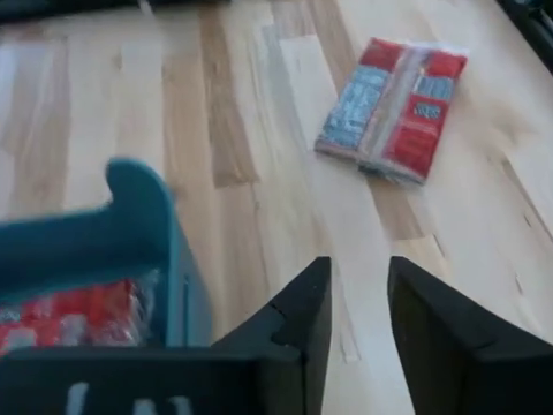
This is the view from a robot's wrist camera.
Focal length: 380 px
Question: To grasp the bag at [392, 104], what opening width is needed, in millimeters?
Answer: The bag at [392, 104]: about 103 mm.

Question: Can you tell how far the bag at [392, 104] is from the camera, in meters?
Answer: Roughly 0.363 m.

